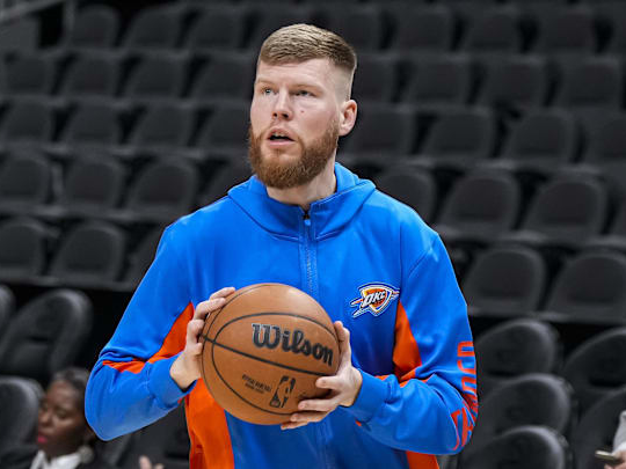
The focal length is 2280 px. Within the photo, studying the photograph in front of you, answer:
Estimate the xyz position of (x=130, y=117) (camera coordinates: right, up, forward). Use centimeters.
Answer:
(-143, 92, 1788)

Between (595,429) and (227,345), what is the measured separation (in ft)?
17.1

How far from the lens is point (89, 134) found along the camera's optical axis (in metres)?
17.3

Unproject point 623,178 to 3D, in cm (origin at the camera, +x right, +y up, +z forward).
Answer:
(195, 35, 1432)

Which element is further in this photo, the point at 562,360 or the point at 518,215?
the point at 518,215

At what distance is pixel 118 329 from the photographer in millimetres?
4127

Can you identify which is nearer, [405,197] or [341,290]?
[341,290]

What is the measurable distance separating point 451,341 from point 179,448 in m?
5.19

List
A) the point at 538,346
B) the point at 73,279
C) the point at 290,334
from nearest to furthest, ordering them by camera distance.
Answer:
the point at 290,334, the point at 538,346, the point at 73,279

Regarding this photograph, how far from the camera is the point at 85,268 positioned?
13.5m

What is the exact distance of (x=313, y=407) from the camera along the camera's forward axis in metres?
3.53

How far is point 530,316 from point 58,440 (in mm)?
3497

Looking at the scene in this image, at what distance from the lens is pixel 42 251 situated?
1376cm

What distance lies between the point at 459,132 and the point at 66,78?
503 cm

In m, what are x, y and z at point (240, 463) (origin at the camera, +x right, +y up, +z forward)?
(-0.13, -0.41, 4.04)

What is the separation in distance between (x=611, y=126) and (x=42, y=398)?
22.2 ft

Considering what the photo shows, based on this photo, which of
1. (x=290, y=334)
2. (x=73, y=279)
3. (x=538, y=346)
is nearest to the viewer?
(x=290, y=334)

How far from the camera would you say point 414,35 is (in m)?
18.8

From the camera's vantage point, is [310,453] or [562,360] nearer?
[310,453]

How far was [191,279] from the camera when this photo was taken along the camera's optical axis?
13.5 feet

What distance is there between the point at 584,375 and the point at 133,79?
976 cm

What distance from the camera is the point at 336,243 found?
4.12 meters

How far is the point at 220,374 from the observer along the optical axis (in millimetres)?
3622
